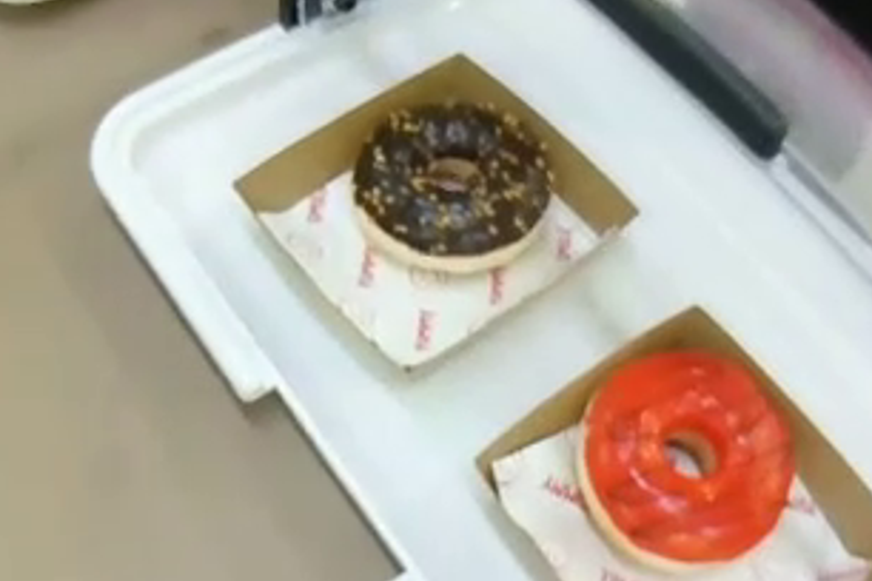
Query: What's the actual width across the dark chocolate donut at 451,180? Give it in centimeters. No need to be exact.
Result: 9cm
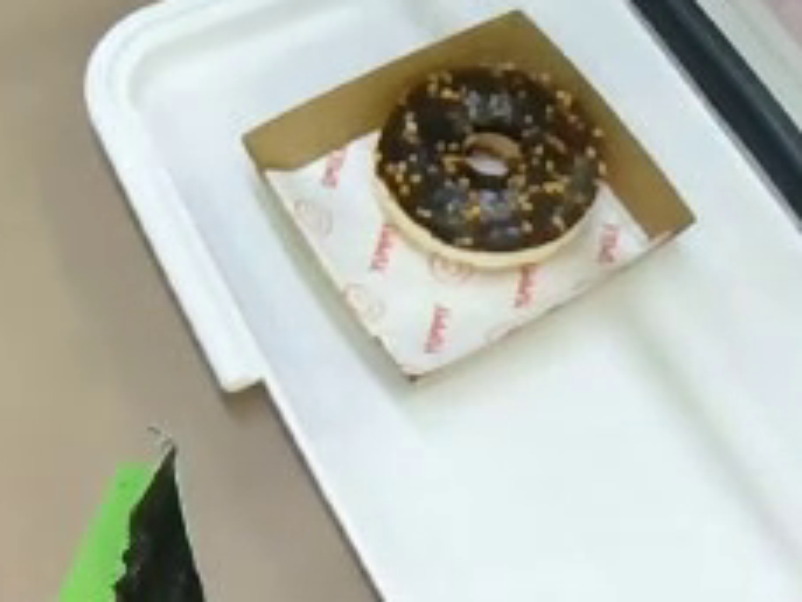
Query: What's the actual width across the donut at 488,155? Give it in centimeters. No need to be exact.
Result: 9cm
